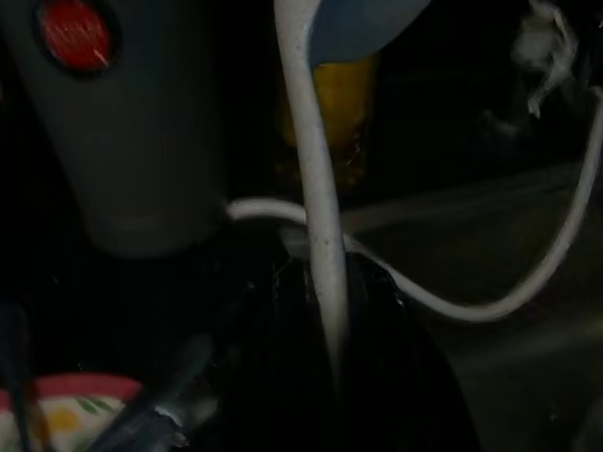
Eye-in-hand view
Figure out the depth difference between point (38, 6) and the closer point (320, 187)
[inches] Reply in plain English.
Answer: by 5.2 inches
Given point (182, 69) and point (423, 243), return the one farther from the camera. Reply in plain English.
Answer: Point (423, 243).
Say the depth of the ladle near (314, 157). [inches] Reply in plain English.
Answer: Estimated at 3.6 inches.
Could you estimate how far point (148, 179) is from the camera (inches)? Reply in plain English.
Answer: Somewhere near 11.6 inches.
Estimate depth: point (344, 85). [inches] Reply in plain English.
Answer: Looks like 14.9 inches.
